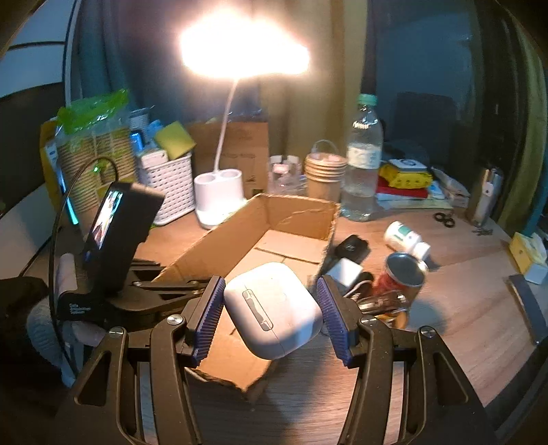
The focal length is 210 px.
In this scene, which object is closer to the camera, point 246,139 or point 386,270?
point 386,270

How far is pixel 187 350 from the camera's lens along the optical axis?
0.208 feet

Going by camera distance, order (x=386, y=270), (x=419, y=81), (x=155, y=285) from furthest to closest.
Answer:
(x=419, y=81), (x=386, y=270), (x=155, y=285)

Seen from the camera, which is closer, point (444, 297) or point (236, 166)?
point (444, 297)

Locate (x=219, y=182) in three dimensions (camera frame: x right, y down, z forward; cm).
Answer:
(-9.1, -7.4, 36.5)

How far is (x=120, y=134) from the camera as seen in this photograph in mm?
249

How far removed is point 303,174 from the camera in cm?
37.4

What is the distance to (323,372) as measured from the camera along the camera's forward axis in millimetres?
158

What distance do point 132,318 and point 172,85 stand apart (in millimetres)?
523

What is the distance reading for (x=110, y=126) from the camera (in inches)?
9.20

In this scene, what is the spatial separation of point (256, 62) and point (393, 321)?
337 mm

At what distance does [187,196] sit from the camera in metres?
0.389

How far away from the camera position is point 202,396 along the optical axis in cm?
13.5

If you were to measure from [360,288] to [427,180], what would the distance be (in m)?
0.388

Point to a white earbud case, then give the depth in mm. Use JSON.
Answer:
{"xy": [274, 309], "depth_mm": 96}

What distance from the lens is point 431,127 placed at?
523 mm

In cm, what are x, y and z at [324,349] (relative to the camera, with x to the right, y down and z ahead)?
(5.4, 12.5, 18.0)

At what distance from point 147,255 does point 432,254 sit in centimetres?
47.8
